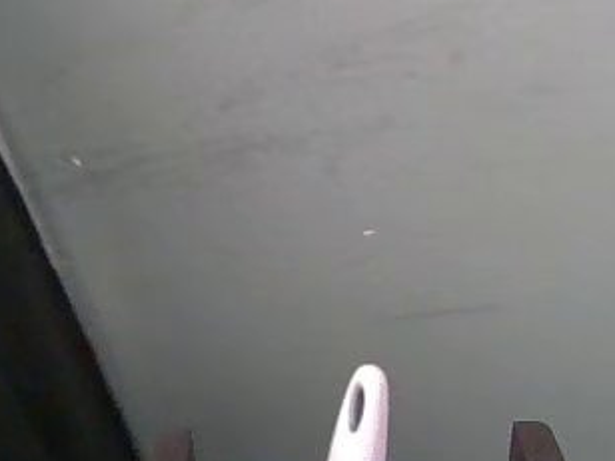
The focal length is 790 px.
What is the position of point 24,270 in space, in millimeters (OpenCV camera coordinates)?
(-322, 45, 899)

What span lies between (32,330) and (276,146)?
0.39 meters

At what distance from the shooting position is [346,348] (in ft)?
2.65

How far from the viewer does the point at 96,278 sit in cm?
92.9

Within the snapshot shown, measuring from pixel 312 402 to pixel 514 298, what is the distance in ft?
0.86

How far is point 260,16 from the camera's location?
0.70 meters

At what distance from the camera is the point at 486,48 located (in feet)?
2.05

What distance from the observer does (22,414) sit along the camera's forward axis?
0.94m

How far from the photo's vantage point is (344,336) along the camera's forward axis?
805 millimetres

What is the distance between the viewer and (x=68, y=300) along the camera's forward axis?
0.93 metres

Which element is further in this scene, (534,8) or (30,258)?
(30,258)

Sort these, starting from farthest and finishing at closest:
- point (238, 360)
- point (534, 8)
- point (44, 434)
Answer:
point (44, 434) → point (238, 360) → point (534, 8)

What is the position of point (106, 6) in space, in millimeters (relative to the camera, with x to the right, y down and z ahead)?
(-200, -223, 765)

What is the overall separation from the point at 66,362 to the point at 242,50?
442 mm

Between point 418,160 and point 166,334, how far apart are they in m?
0.38

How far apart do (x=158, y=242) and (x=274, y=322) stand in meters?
0.15

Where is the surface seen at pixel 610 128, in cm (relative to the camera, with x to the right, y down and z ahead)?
(23.6, -8.0, 61.2)

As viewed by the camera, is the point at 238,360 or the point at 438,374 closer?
the point at 438,374

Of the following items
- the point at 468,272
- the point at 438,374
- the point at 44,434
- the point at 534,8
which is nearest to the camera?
the point at 534,8

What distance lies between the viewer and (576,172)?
0.64 m

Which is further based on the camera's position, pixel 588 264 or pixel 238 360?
pixel 238 360

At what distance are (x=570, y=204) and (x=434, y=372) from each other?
0.730ft

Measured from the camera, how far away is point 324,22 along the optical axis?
0.68 meters
